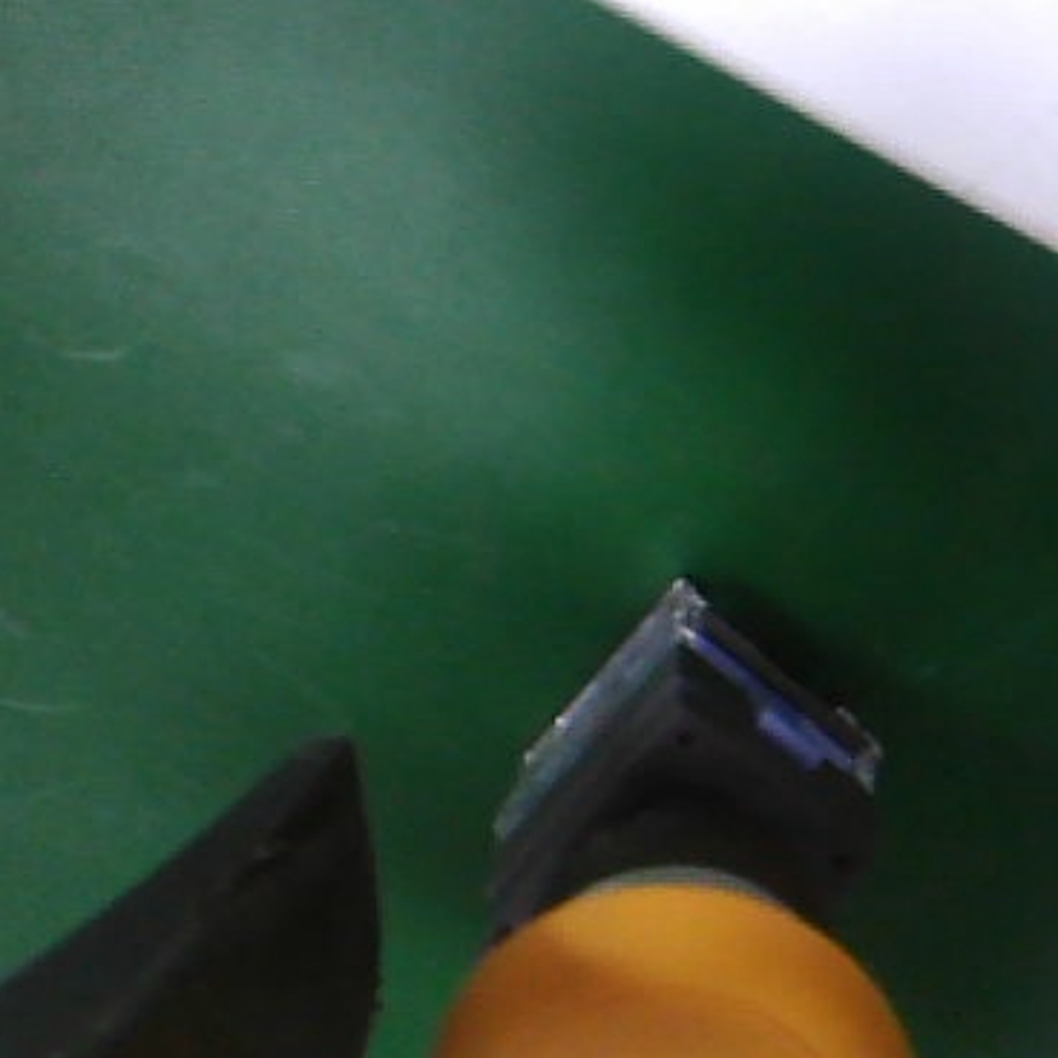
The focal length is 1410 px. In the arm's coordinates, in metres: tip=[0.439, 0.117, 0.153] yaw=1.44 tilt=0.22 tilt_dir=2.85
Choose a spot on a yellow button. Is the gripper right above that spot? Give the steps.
Yellow button: pixel (656, 1027)
Spot straight below the gripper: (762, 838)
Error right in the image ≈ -0.009 m
Error up in the image ≈ -0.007 m
Image right, in the arm's axes = (cos(yaw), sin(yaw)) = (cos(1.44), sin(1.44)) = (0.130, 0.991)
Image up, in the arm's axes = (-sin(yaw), cos(yaw)) = (-0.991, 0.130)
Move = error right * image right + error up * image up = -0.009 * (0.130, 0.991) + (-0.007) * (-0.991, 0.130) = (0.006, -0.010) m
Target = tip + move = (0.439, 0.117) + (0.006, -0.010) = (0.445, 0.107) m
Length of the move = sqrt(0.006^2 + (-0.010)^2) = 0.012 m
Lined up (within 0.02 m)? 0.012 < 0.02, so yes
